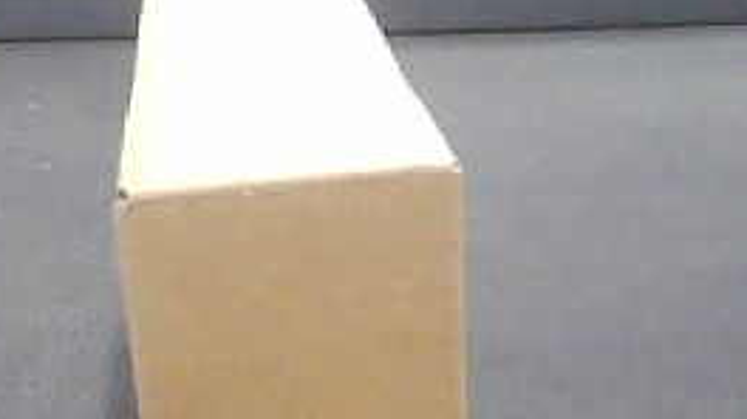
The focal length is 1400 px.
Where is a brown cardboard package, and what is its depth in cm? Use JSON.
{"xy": [292, 193], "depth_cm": 20.9}
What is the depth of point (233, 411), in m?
0.225
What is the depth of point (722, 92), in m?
0.815
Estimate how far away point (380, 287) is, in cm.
21.5
